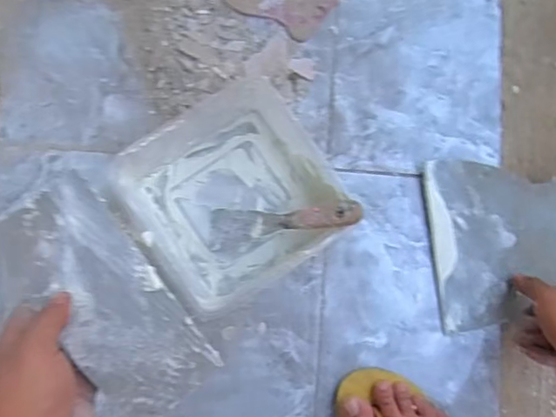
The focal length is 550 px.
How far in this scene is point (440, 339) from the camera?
597mm

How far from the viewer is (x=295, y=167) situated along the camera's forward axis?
62.1 centimetres

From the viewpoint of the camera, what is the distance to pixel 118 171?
572 mm

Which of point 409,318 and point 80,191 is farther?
point 409,318

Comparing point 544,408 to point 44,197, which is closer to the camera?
point 44,197

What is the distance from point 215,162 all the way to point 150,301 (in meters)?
0.245

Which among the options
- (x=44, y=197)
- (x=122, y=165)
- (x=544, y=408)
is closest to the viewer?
(x=44, y=197)

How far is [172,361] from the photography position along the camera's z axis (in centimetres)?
41.1

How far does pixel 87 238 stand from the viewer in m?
0.427

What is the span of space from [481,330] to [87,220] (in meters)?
0.426

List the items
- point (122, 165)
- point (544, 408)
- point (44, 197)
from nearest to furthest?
point (44, 197) < point (122, 165) < point (544, 408)

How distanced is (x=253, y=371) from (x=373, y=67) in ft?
1.245

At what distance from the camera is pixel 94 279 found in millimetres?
415

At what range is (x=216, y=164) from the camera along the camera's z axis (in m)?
0.628

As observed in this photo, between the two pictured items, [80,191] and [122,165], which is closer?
[80,191]

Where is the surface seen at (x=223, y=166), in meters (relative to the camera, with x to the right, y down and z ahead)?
(-0.062, -0.048, 0.626)

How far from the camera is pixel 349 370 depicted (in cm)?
59.5

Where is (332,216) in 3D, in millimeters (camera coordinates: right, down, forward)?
(54, 8, 545)

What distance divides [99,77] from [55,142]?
0.304 ft

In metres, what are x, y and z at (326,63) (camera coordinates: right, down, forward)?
(0.058, -0.174, 0.656)

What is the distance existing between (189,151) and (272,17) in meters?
0.192

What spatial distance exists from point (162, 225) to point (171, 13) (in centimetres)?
24.8

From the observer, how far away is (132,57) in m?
0.649
